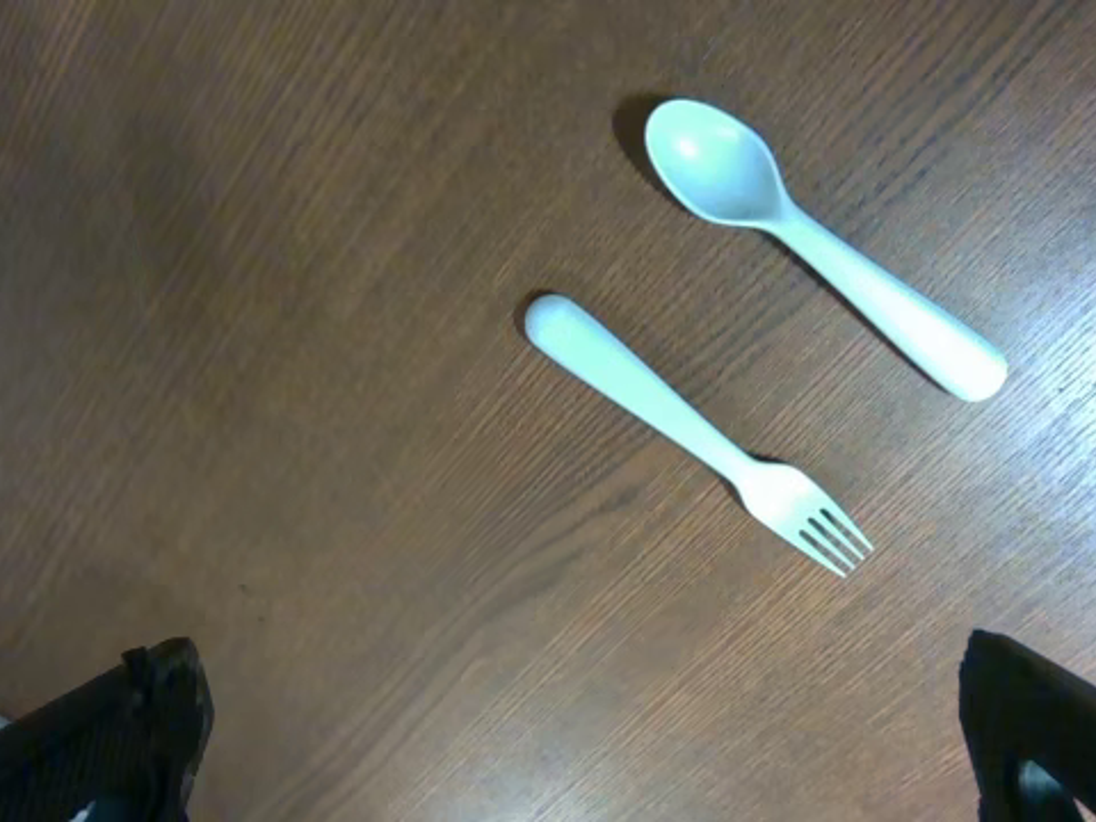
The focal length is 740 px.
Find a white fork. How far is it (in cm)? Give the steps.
Pixel: (782, 494)
Edge pixels: (530, 309), (862, 558)
Size in the image = sqrt((862 - 530)^2 + (558 - 309)^2) = 415 px
Physical size: about 16.8 cm
Depth = focal length * physical size / size in the image = 740 * 16.8 / 415 = 30.0 cm
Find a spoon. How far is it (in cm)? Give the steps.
Pixel: (711, 156)
Edge pixels: (655, 110), (977, 401)
Size in the image = sqrt((977 - 655)^2 + (401 - 110)^2) = 434 px
Physical size: about 15.9 cm
Depth = focal length * physical size / size in the image = 740 * 15.9 / 434 = 27.1 cm
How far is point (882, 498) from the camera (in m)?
0.296
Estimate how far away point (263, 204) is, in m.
0.288
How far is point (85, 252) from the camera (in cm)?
30.1
